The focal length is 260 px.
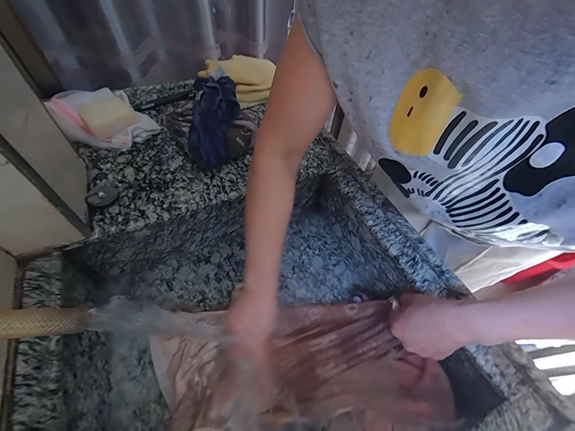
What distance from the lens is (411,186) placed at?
321 mm

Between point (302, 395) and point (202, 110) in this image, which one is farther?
point (202, 110)

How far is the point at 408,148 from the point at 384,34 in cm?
10.7

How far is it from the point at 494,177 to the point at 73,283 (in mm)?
599

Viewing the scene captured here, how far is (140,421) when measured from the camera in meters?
0.397

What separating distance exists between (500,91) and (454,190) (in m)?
0.135

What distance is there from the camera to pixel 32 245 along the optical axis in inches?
13.99

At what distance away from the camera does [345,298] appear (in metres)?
0.539

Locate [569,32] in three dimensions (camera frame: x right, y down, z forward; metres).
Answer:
(0.177, -0.115, 0.161)

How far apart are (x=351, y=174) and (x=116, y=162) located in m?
0.459

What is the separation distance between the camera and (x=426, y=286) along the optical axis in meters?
0.390

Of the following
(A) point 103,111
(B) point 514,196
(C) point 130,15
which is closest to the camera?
(B) point 514,196

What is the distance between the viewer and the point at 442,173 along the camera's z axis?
0.274 metres

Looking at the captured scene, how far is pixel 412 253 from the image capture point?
1.387ft

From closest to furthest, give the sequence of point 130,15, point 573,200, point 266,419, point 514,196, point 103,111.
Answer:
point 573,200 < point 514,196 < point 266,419 < point 103,111 < point 130,15

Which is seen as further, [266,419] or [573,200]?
[266,419]

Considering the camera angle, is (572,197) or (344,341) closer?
(572,197)

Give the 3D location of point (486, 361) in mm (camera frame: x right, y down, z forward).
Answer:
(258, 190, 334)

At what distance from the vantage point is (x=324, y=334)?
0.462 metres

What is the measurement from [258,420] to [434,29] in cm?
52.3

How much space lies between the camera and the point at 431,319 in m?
0.322

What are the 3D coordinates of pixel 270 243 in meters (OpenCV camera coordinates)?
(-0.026, 0.044, 0.395)

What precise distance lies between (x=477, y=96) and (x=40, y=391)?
512mm
